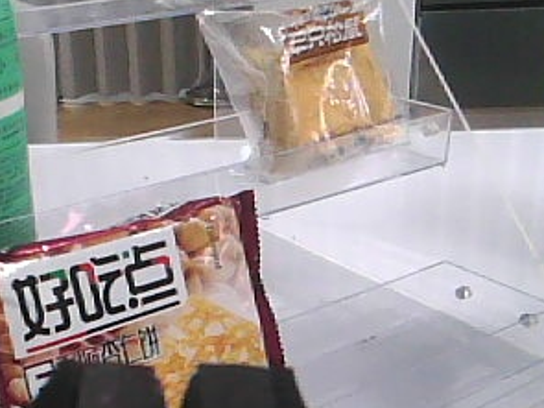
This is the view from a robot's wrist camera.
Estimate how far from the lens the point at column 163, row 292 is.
0.373m
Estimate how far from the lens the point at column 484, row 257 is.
0.655m
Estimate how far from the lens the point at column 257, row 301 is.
0.408m
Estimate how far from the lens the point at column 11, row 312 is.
0.335m
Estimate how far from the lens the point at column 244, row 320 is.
0.398m
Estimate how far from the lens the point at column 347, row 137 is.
0.498m
